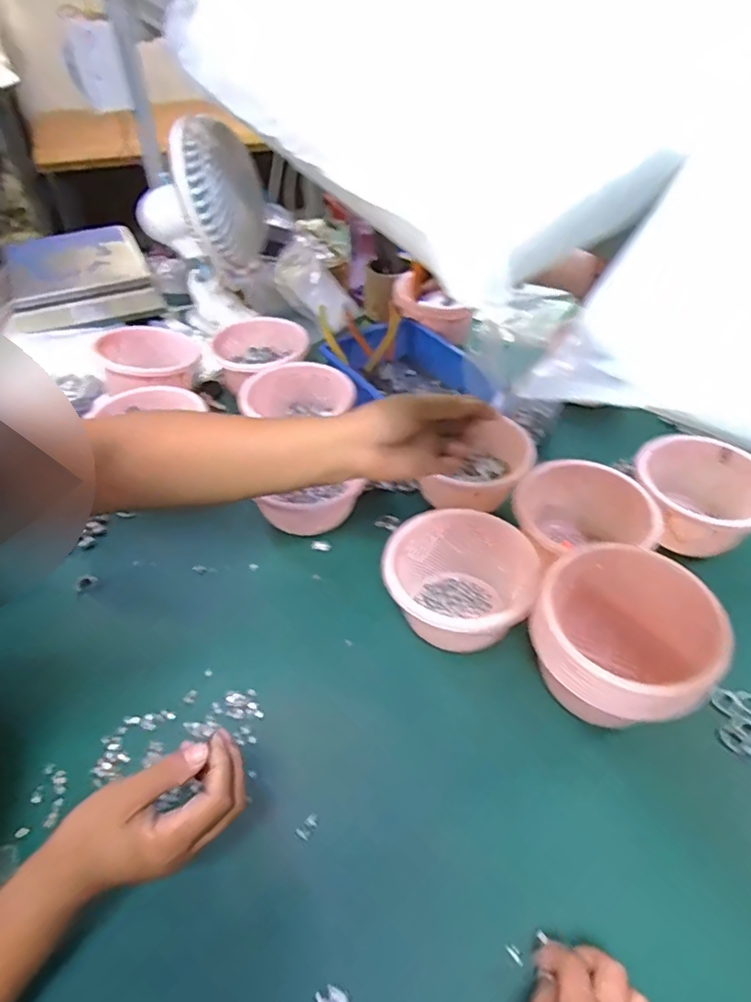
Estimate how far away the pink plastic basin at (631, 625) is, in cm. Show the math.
Edges: (528, 632), (733, 632)
Actual size ~ 18.6 cm
Size in the image = 733 - 528 = 205 px
Focal length ~ 570 px
Distance from the camera = focal length * actual size / size in the image = 570 * 18.6 / 205 = 51.7 cm
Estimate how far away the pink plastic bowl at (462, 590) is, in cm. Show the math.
Edges: (381, 570), (543, 570)
Actual size ~ 16.9 cm
Size in the image = 543 - 381 = 162 px
Distance from the camera = focal length * actual size / size in the image = 570 * 16.9 / 162 = 59.5 cm
